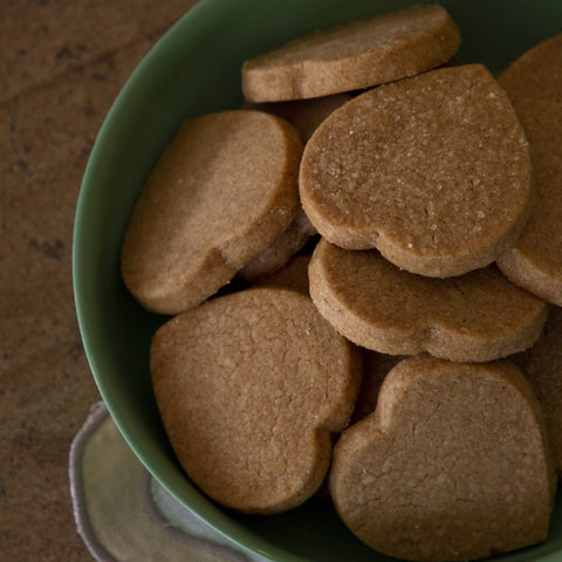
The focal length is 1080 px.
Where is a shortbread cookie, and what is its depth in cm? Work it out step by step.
Position in the image: (423, 308)
Opposite edges: (310, 285), (540, 331)
Apparent span = √((540 − 310)² + (331 − 285)²) = 235 px
True span ≈ 5.7 cm
Distance from the camera = focal length × true span / apparent span = 1080 × 5.7 / 235 = 26.2 cm
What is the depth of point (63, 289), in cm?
34.1
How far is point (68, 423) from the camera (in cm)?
33.3
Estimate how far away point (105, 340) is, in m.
0.293
